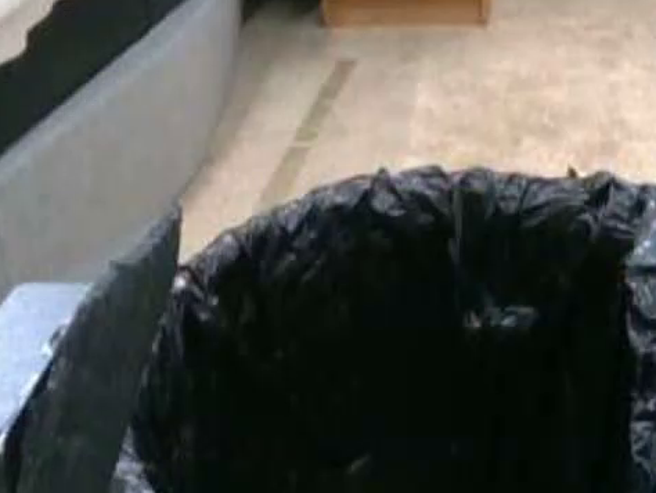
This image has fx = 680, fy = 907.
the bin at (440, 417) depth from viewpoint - 0.41 m.
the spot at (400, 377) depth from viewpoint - 0.41 m.
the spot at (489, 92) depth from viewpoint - 1.28 m.
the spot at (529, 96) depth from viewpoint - 1.26 m.
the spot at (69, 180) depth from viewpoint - 0.81 m.
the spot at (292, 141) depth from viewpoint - 1.18 m.
